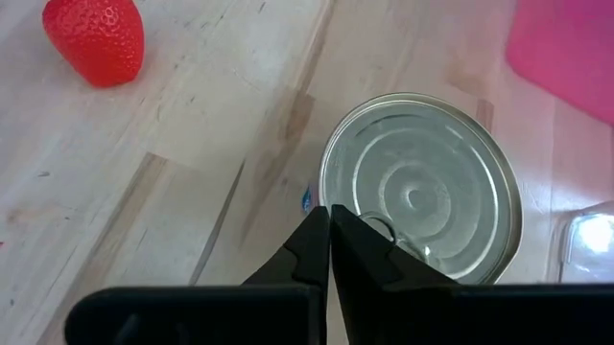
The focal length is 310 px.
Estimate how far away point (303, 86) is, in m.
0.171
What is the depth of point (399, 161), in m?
0.131
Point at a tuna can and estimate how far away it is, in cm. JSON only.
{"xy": [422, 187], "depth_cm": 13.0}
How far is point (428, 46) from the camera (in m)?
0.197
